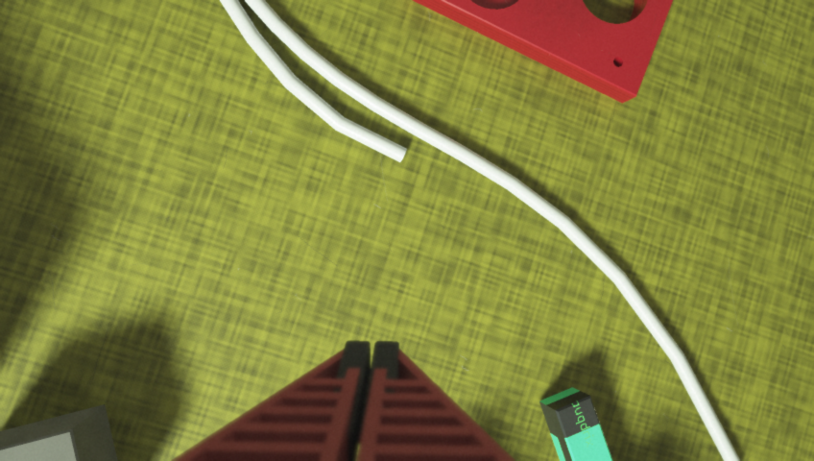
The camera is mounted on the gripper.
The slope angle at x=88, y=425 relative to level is 90°.
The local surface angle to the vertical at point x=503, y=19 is 90°.
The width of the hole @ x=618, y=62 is 0.2 inches.
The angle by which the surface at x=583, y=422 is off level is 0°.
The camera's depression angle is 80°.
